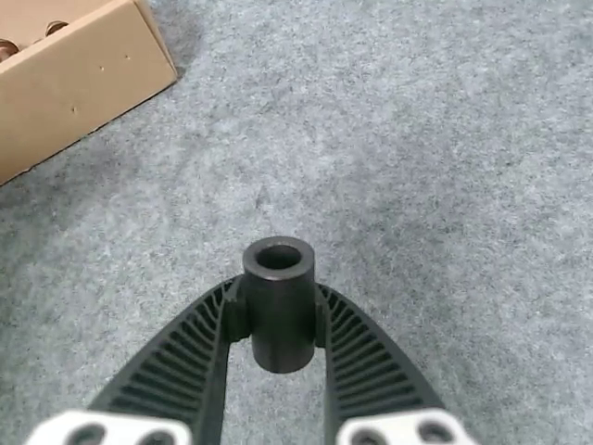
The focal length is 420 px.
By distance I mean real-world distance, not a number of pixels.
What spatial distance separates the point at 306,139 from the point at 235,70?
78mm

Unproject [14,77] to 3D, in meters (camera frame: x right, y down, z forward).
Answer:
(-0.160, -0.080, 0.228)

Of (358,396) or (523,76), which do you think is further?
(523,76)

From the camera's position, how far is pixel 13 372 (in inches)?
9.02

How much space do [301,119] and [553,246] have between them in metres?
0.163

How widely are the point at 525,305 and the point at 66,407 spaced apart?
0.243 meters

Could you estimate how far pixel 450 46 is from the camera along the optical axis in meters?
0.280

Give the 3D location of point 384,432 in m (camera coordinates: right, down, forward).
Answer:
(0.014, 0.036, 0.073)

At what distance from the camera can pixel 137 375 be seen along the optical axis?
0.290ft

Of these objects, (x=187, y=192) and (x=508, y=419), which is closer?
(x=508, y=419)

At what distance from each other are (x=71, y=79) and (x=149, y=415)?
9.26 inches

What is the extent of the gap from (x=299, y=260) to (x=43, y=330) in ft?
0.622

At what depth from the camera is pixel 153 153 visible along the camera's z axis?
10.81 inches

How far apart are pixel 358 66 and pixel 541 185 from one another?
5.40 inches

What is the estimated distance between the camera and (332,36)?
0.968 ft

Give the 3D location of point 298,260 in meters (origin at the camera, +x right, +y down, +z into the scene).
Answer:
(-0.002, 0.012, 0.128)

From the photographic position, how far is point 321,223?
9.53 inches

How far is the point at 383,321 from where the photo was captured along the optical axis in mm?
218

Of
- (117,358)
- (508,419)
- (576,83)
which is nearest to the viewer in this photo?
(508,419)

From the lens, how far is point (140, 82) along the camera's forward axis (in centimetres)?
27.5

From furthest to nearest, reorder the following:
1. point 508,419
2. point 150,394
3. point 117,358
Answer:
point 117,358, point 508,419, point 150,394

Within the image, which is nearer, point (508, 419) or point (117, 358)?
point (508, 419)

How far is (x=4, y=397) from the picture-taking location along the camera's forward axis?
0.736ft
